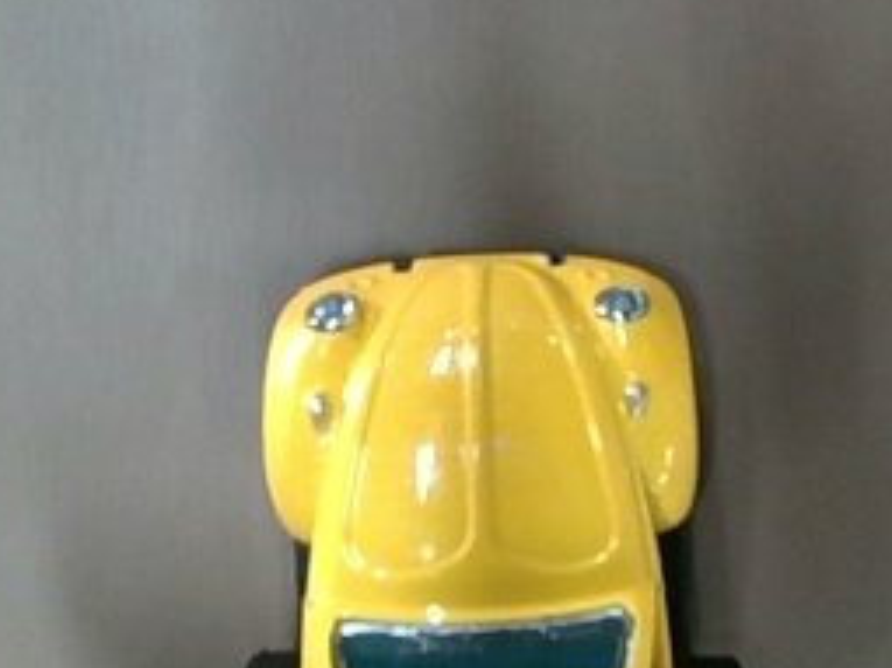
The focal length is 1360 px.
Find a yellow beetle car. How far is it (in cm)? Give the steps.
Pixel: (477, 417)
Edge pixels: (302, 647), (669, 647)
Size in the image = 669 - 302 = 367 px
True size ≈ 3.6 cm
Depth = focal length · true size / size in the image = 1360 · 3.6 / 367 = 13.3 cm
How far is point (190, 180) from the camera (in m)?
0.16
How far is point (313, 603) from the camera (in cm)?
13.6
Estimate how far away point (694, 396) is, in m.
0.15
